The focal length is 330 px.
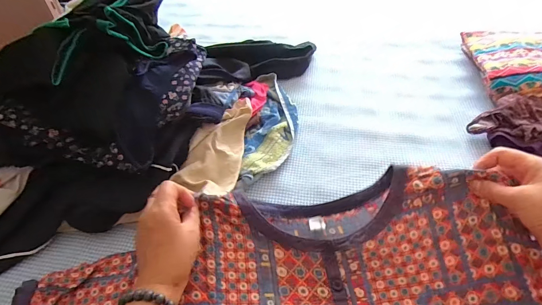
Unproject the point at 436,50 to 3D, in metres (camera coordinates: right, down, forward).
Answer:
(0.405, -0.248, 0.799)

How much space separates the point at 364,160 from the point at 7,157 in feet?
1.683

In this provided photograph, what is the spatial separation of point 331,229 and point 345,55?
20.32 inches

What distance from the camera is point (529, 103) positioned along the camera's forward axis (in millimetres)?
568

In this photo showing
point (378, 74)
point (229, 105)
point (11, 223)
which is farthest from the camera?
point (378, 74)

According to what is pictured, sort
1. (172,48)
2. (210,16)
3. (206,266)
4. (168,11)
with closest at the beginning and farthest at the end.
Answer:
(206,266), (172,48), (168,11), (210,16)

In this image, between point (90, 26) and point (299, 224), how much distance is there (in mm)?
394

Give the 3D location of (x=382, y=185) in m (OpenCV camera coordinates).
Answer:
(0.143, 0.042, 0.421)

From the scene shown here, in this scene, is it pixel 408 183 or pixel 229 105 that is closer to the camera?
pixel 408 183

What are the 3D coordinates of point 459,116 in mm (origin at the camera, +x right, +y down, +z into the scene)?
(352, -68, 612)

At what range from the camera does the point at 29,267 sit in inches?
16.82

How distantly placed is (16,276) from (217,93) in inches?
15.20

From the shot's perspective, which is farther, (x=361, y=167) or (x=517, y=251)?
(x=361, y=167)

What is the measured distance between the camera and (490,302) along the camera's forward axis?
1.173ft

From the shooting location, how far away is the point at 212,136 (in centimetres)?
53.1

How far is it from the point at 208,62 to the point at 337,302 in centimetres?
49.9

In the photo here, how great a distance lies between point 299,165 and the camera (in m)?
0.545

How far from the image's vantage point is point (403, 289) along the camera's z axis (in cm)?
38.9

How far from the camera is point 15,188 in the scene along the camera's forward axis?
1.461 ft

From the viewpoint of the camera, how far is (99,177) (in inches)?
19.67

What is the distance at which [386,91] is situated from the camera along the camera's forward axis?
2.237 ft

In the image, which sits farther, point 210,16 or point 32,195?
point 210,16

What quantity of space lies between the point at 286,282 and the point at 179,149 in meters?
0.241
